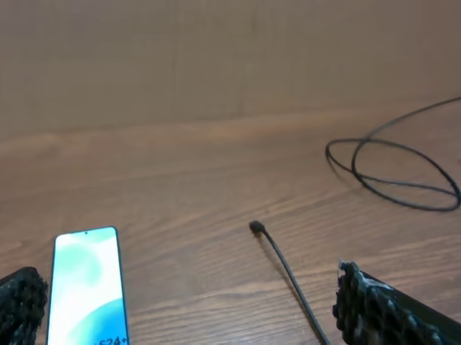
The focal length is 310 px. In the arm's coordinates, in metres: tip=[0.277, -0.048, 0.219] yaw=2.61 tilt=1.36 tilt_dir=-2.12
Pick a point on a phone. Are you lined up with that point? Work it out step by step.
Phone: at (87, 317)
Spot straight below the gripper: below the picture
Offset right in the picture ≈ -0.089 m
Offset up in the picture ≈ 0.098 m
Picture right, in the arm's axes = (cos(yaw), sin(yaw)) = (cos(2.61), sin(2.61)) = (-0.862, 0.507)
Picture up, in the arm's axes = (-sin(yaw), cos(yaw)) = (-0.507, -0.862)
Move = offset right × picture right + offset up × picture up = -0.089 × (-0.862, 0.507) + 0.098 × (-0.507, -0.862) = (0.027, -0.130) m
Target = tip + move = (0.277, -0.048) + (0.027, -0.130) = (0.304, -0.178) m
Distance to move = √(0.027² + (-0.130)²) = 0.133 m
Lined up (within 0.02 m)? 0.133 ≥ 0.02, so no
